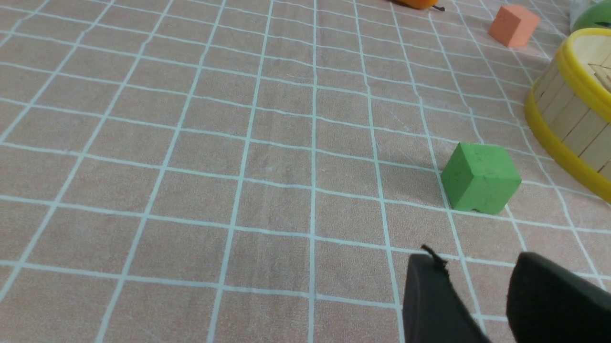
- I'm about to grab the green block. How wide is it in cm? Just the number.
= 5.6
